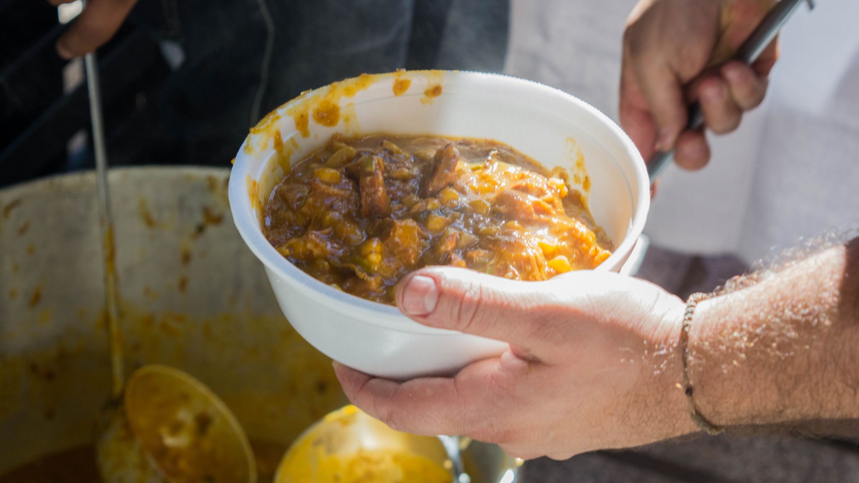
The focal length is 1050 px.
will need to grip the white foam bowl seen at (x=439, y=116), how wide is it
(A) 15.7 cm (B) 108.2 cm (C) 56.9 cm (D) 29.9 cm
A
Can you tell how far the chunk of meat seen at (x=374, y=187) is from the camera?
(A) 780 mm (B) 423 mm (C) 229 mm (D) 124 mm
B
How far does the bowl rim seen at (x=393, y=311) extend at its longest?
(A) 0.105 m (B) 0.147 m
B
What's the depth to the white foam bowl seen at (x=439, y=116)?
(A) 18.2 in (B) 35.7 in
A
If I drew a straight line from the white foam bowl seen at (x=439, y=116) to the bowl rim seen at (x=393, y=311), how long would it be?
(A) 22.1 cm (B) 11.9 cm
B
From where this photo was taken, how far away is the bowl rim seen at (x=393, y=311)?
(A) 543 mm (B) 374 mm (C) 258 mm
B
